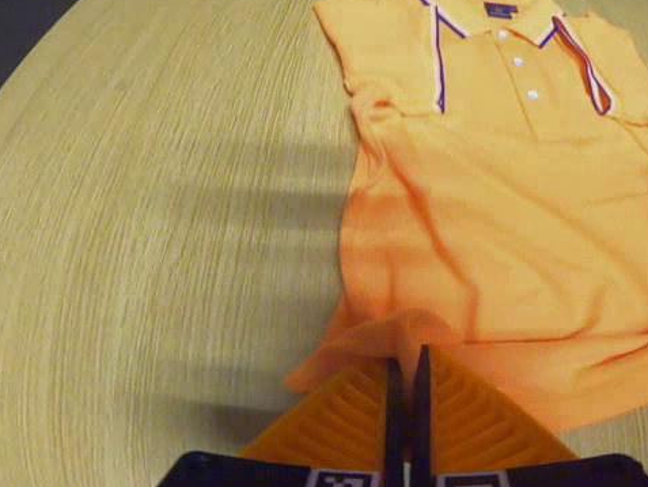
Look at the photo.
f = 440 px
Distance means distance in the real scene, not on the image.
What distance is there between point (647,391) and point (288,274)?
22.1 centimetres
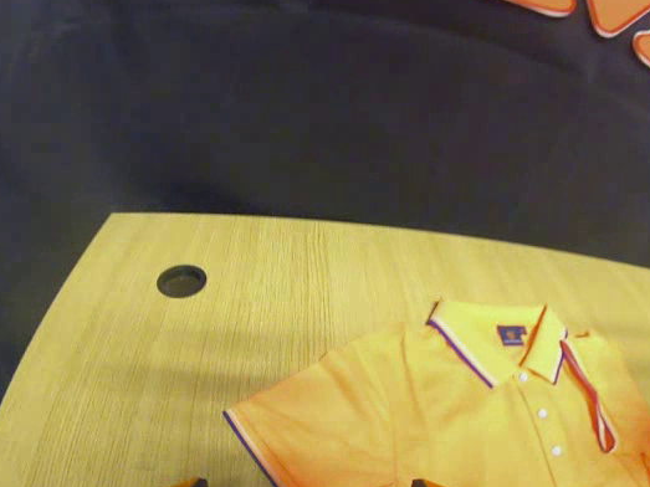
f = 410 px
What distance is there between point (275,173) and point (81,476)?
43.2 centimetres
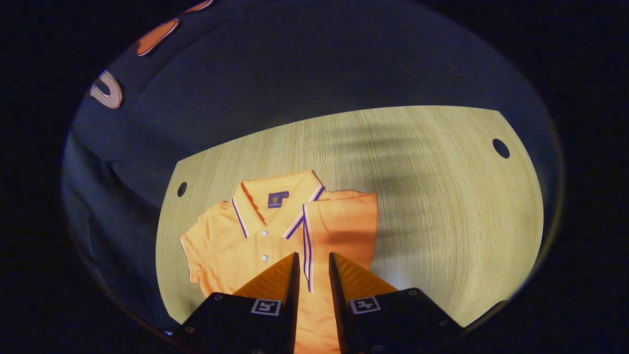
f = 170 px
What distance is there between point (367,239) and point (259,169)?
23.7 centimetres
